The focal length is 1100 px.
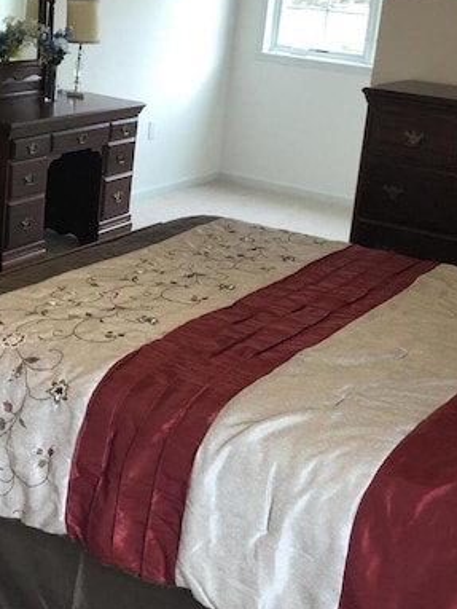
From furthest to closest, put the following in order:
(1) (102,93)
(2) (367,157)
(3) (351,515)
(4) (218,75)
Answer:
(4) (218,75) → (1) (102,93) → (2) (367,157) → (3) (351,515)

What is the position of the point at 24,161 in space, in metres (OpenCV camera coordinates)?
(-0.89, -0.62, 4.72)

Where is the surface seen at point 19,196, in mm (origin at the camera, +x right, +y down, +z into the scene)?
(-910, -469, 4741)

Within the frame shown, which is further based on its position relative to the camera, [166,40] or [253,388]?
[166,40]

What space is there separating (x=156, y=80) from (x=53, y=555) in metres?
4.54

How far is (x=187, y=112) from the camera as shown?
688 cm

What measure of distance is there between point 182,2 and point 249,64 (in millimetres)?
815

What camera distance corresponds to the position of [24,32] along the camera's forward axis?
16.8 feet

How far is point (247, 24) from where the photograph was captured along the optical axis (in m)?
7.13

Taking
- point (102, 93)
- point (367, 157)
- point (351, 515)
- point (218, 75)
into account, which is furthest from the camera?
point (218, 75)

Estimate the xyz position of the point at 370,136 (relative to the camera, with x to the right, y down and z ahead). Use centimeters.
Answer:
(58, -69, 456)

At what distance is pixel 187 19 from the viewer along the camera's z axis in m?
6.60

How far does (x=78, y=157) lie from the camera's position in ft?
17.8

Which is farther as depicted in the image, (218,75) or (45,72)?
(218,75)

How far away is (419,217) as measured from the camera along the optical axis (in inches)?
177

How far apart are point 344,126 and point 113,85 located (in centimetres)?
158

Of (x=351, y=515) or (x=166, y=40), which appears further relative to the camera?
(x=166, y=40)

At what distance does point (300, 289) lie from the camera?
2.93 m

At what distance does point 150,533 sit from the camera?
2.13m

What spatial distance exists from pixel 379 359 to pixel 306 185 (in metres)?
4.71

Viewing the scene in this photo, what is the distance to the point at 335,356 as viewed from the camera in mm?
2465

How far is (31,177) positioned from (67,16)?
41.8 inches

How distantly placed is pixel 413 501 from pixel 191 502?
0.41m
